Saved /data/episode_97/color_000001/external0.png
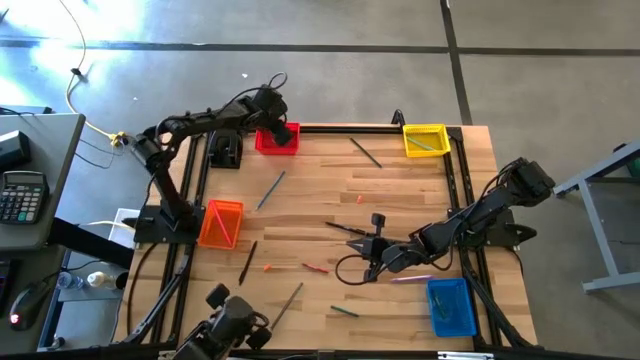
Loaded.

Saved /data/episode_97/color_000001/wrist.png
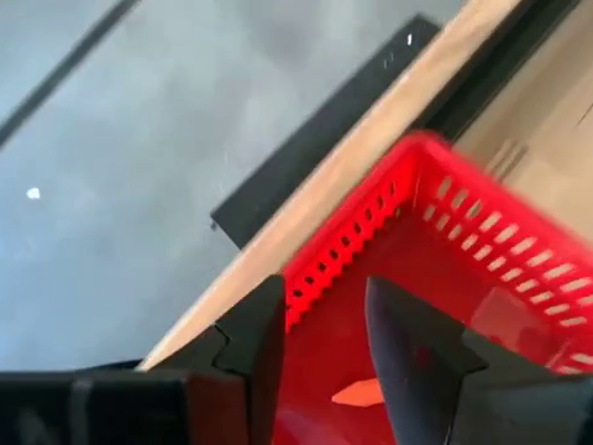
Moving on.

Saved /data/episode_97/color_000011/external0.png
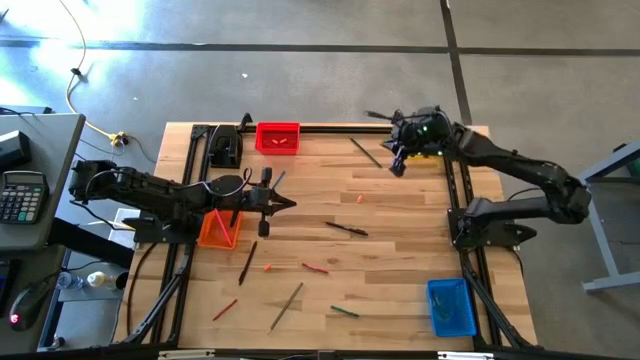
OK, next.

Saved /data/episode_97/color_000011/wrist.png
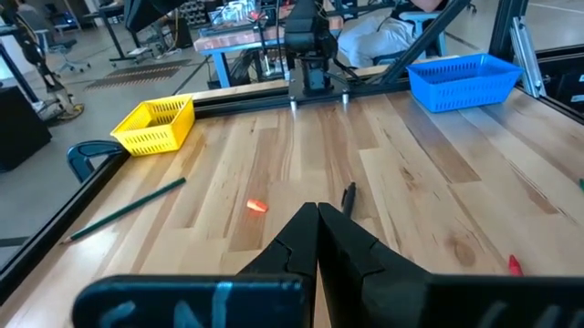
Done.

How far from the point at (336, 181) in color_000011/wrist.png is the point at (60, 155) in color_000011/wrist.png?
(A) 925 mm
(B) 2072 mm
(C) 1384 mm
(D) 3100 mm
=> (D) 3100 mm
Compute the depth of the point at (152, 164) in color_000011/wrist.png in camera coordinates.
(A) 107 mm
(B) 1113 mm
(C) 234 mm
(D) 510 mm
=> (D) 510 mm
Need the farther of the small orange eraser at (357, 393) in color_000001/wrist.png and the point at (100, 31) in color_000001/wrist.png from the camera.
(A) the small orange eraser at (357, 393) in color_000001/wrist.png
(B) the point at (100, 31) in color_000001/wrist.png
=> (B) the point at (100, 31) in color_000001/wrist.png
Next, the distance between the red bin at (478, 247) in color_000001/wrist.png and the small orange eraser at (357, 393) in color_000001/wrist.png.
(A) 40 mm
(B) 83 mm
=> (B) 83 mm
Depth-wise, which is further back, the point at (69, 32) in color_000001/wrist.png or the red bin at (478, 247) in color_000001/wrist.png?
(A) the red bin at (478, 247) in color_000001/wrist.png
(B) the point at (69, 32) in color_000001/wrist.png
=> (B) the point at (69, 32) in color_000001/wrist.png
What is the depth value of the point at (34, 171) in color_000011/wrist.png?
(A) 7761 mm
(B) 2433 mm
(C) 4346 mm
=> (B) 2433 mm
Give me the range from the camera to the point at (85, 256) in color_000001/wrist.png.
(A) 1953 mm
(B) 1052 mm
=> (B) 1052 mm
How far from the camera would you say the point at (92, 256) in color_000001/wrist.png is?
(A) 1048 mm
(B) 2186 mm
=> (A) 1048 mm
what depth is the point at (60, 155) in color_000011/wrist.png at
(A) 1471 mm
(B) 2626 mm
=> (B) 2626 mm
